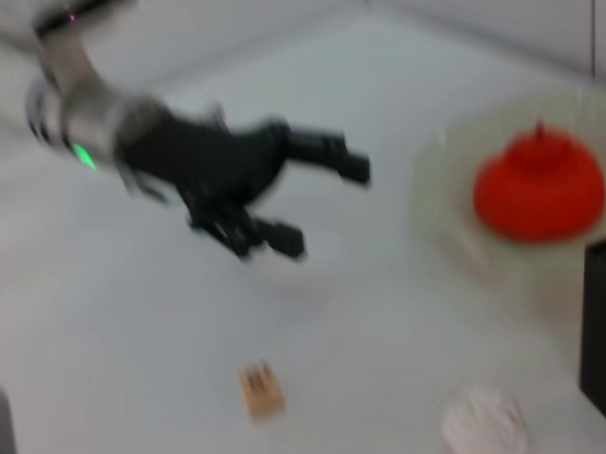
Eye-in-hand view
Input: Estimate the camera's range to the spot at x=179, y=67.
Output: 90.4cm.
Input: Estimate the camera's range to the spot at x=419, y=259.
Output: 48.7cm.
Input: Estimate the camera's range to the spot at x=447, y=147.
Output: 50.9cm.
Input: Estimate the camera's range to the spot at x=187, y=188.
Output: 40.2cm.
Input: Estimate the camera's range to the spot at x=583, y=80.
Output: 63.9cm.
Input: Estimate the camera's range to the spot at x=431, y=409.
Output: 38.4cm.
